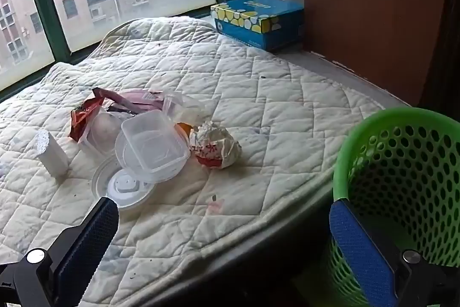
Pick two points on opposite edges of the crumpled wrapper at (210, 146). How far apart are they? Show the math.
Real size ≈ 5.4 cm
Edge pixels: (197, 159), (227, 131)
Size in the image = √((227 - 197)² + (159 - 131)²) = 41 px
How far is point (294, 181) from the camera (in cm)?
30.1
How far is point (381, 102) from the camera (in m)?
0.398
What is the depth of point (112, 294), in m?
0.212
